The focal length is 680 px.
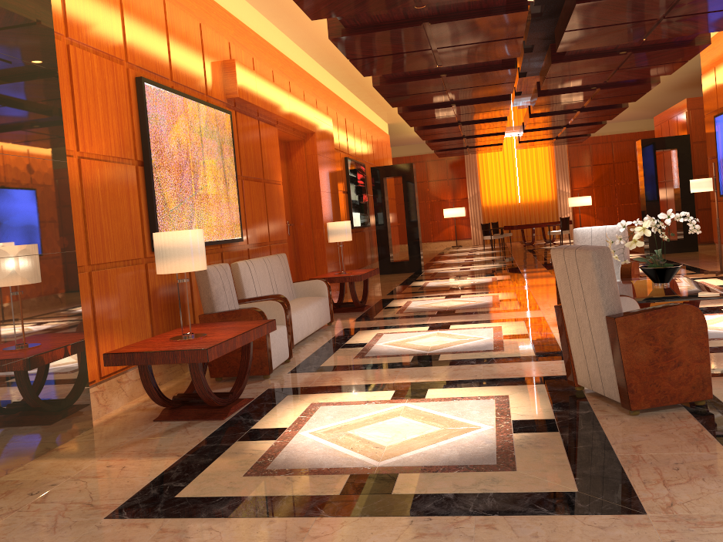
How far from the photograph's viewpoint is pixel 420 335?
7126mm

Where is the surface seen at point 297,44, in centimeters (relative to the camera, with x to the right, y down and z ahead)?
(-102, -365, 1085)

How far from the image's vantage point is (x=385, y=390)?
16.3 feet

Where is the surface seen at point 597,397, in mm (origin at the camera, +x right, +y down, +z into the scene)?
(1475, 788, 4295)

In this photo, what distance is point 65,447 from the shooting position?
4.25m

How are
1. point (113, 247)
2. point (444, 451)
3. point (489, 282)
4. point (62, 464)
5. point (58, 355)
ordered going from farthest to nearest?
point (489, 282), point (113, 247), point (58, 355), point (62, 464), point (444, 451)

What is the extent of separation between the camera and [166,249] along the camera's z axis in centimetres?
450

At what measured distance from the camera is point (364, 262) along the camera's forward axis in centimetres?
1495

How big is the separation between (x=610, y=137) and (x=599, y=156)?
0.81m

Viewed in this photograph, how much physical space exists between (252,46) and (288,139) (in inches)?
85.0

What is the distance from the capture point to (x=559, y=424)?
384 centimetres

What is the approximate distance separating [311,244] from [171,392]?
226 inches

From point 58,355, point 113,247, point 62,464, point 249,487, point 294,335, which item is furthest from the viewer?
point 294,335

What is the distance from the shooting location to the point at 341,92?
14.1 metres

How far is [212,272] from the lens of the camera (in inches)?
229

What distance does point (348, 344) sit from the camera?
700cm

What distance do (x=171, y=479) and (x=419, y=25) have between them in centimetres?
549

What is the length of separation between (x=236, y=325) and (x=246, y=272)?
1891 millimetres

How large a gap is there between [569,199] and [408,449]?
2305cm

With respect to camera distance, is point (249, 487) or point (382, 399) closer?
point (249, 487)

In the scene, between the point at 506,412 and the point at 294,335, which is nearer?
the point at 506,412

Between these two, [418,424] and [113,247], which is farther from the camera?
[113,247]

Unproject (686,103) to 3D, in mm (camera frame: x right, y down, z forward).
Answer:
(7748, -3988, 16089)
